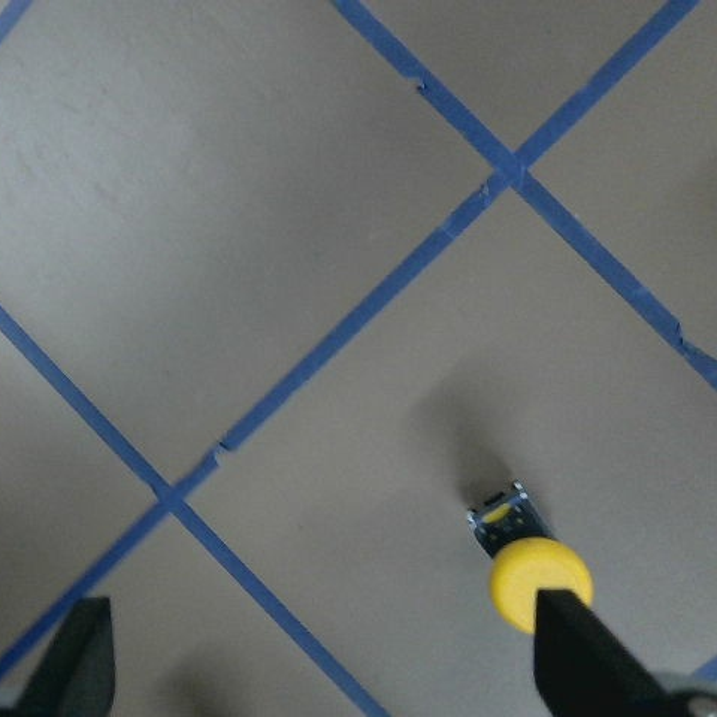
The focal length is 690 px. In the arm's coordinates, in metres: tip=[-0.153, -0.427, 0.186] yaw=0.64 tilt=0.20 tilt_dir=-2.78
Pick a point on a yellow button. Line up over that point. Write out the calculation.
Yellow button: at (531, 563)
Where the gripper would land: (367, 449)
Offset right in the image ≈ 0.069 m
Offset up in the image ≈ -0.034 m
Image right, in the arm's axes = (cos(yaw), sin(yaw)) = (cos(0.64), sin(0.64)) = (0.802, 0.597)
Image up, in the arm's axes = (-sin(yaw), cos(yaw)) = (-0.597, 0.802)
Move = offset right × image right + offset up × image up = 0.069 × (0.802, 0.597) + (-0.034) × (-0.597, 0.802) = (0.076, 0.014) m
New position = tip + move = (-0.153, -0.427) + (0.076, 0.014) = (-0.077, -0.413) m
Length of the move = √(0.076² + 0.014²) = 0.077 m
Lined up to begin with (within 0.02 m)? 0.077 ≥ 0.02, so no
